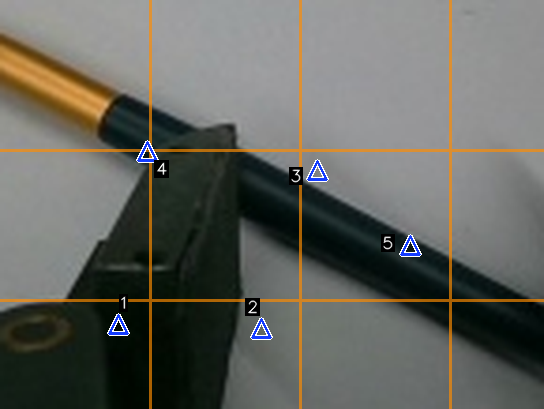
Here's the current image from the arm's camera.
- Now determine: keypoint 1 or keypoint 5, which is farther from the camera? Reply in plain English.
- Keypoint 5 is more distant.
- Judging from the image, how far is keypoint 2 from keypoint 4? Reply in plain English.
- They're about 2.8cm apart.
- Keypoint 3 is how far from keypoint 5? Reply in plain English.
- 1.7cm
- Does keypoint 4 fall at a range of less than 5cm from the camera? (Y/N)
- N
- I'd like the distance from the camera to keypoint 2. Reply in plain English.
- 10.6cm, roughly.
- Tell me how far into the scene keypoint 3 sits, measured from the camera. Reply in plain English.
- Estimated at 11.2cm.
